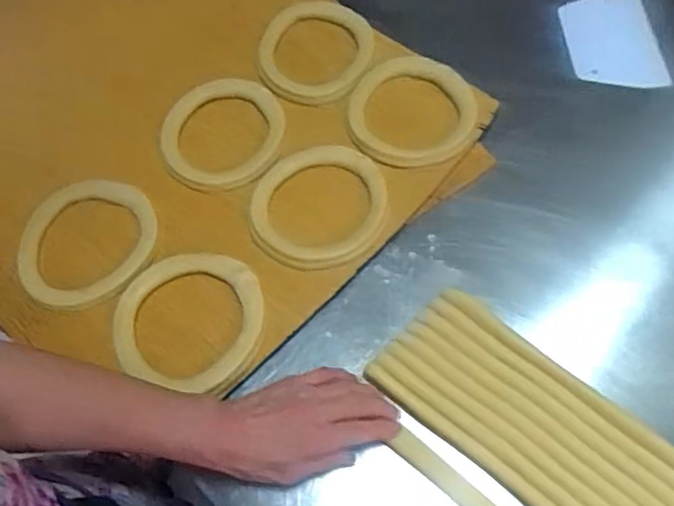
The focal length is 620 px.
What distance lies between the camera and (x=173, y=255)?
0.64 m

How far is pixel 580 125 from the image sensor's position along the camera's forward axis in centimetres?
71.4

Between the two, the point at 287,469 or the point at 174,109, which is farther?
the point at 174,109

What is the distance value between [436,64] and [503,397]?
39.2 centimetres

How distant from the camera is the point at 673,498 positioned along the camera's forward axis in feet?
1.67

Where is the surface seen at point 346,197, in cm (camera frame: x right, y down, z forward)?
(1.0, -5.8, 65.8)

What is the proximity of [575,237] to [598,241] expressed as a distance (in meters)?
0.02

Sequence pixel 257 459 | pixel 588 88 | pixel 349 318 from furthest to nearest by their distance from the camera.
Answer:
pixel 588 88
pixel 349 318
pixel 257 459

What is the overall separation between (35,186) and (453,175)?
1.574 ft

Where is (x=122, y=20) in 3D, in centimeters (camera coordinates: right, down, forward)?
(-27.9, -30.2, 80.0)

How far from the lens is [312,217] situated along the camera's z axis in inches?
25.81

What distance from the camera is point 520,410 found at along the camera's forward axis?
551 millimetres

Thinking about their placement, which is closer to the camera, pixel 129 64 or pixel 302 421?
pixel 302 421

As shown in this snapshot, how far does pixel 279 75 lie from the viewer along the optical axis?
0.76 meters

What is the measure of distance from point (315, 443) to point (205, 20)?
0.56m

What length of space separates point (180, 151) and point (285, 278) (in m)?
0.21

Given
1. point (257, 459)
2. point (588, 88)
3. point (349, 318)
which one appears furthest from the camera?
point (588, 88)

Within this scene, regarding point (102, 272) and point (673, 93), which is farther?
point (673, 93)

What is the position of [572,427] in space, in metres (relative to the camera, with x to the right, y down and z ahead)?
(0.201, 0.149, 0.540)

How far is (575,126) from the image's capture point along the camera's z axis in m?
0.71

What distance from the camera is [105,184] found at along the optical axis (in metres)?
0.69

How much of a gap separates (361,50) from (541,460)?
19.86 inches

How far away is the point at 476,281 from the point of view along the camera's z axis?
0.63 meters
